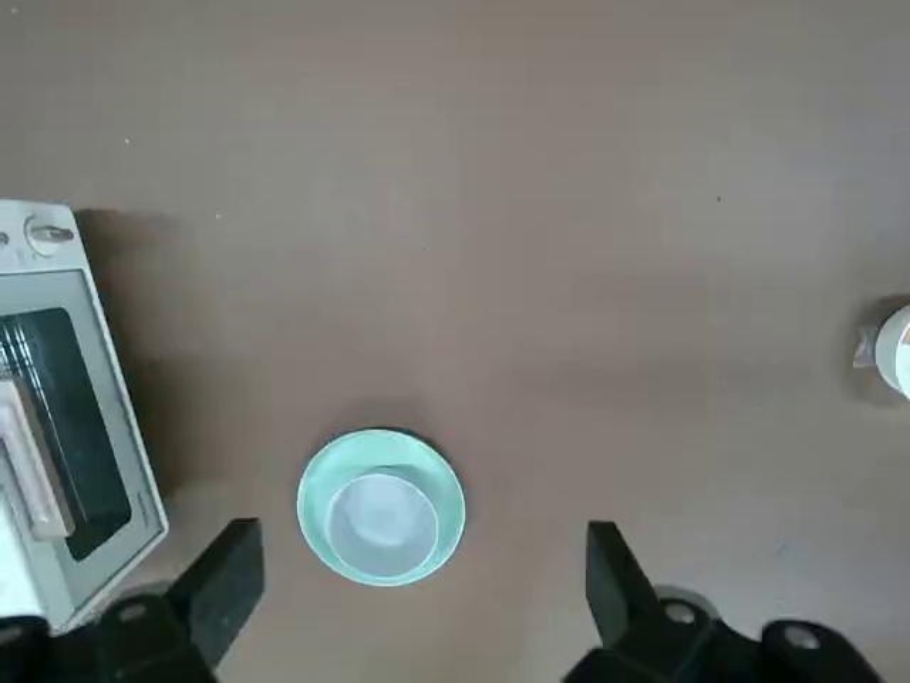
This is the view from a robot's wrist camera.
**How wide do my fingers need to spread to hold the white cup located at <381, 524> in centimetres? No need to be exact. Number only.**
12

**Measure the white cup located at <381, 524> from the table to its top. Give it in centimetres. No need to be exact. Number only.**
2

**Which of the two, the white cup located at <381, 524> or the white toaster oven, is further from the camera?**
white cup

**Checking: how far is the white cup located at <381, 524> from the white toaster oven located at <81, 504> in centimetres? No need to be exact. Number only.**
29

